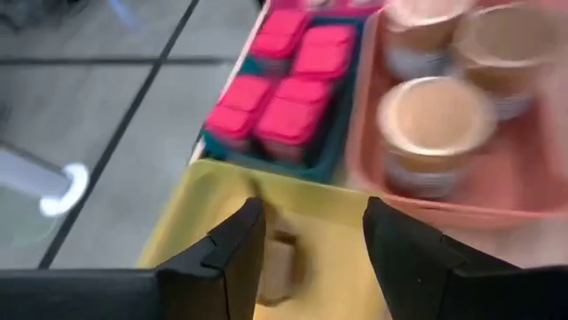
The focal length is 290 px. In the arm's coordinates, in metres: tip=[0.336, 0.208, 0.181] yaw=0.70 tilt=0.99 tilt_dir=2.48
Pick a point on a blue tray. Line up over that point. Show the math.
Blue tray: at (333, 156)
Spot straight below the gripper: (361, 294)
Error right in the picture ≈ -0.001 m
Error up in the picture ≈ 0.098 m
Picture right, in the arm's axes = (cos(yaw), sin(yaw)) = (cos(0.70), sin(0.70)) = (0.765, 0.644)
Picture up, in the arm's axes = (-sin(yaw), cos(yaw)) = (-0.644, 0.765)
Move = error right · picture right + error up · picture up = -0.001 · (0.765, 0.644) + 0.098 · (-0.644, 0.765) = (-0.064, 0.074) m
New position = tip + move = (0.336, 0.208) + (-0.064, 0.074) = (0.272, 0.282) m
Length of the move = √((-0.064)² + 0.074²) = 0.098 m
Lined up to begin with (within 0.02 m)? 0.098 ≥ 0.02, so no
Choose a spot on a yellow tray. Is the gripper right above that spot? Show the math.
Yellow tray: at (200, 209)
Spot straight below the gripper: (361, 294)
Error right in the picture ≈ -0.143 m
Error up in the picture ≈ 0.081 m
Picture right, in the arm's axes = (cos(yaw), sin(yaw)) = (cos(0.70), sin(0.70)) = (0.765, 0.644)
Picture up, in the arm's axes = (-sin(yaw), cos(yaw)) = (-0.644, 0.765)
Move = error right · picture right + error up · picture up = -0.143 · (0.765, 0.644) + 0.081 · (-0.644, 0.765) = (-0.162, -0.030) m
New position = tip + move = (0.336, 0.208) + (-0.162, -0.030) = (0.174, 0.178) m
Length of the move = √((-0.162)² + (-0.030)²) = 0.165 m
Lined up (within 0.02 m)? 0.165 ≥ 0.02, so no
